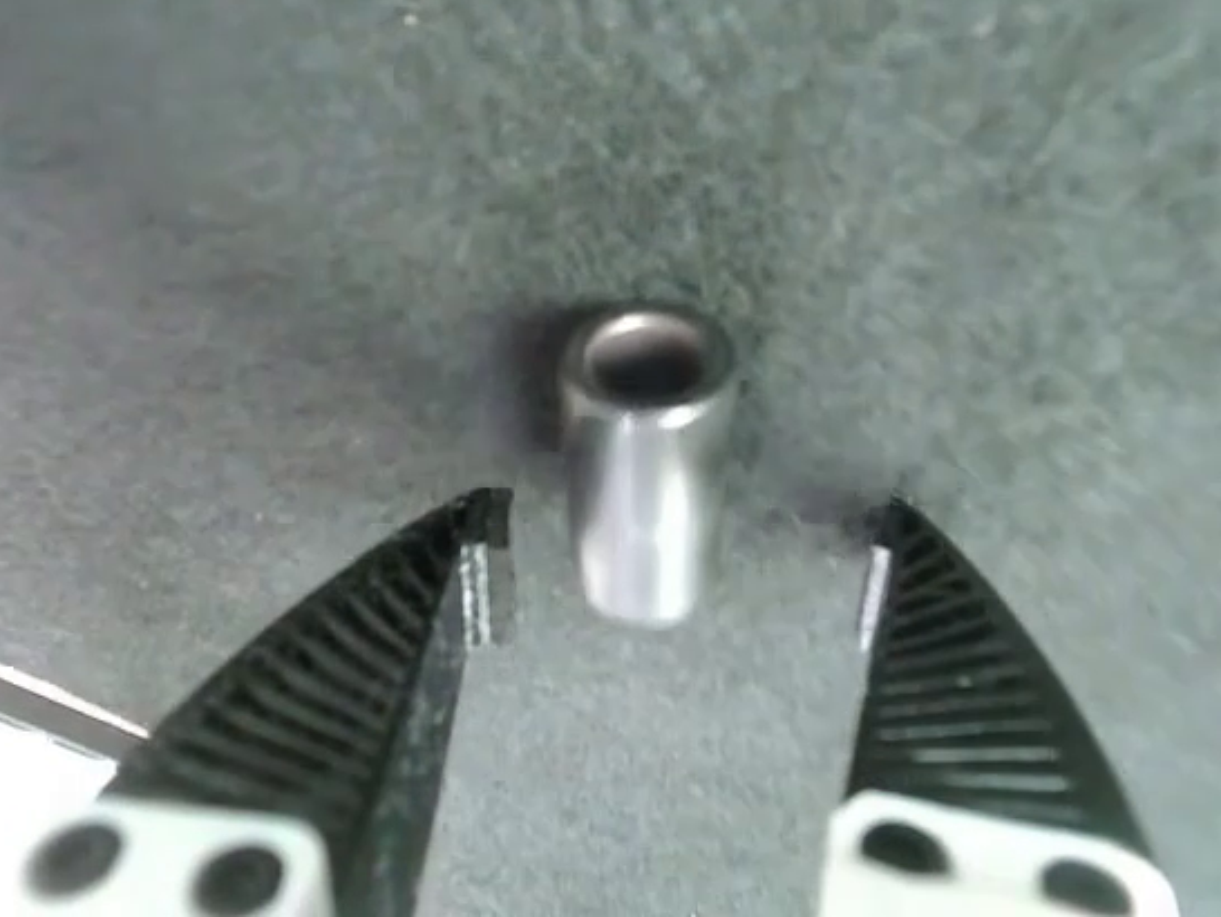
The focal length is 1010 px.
The breadth of the sleeve is about 0.018 metres.
From where the picture was taken, the sleeve is about 0.114 metres away.
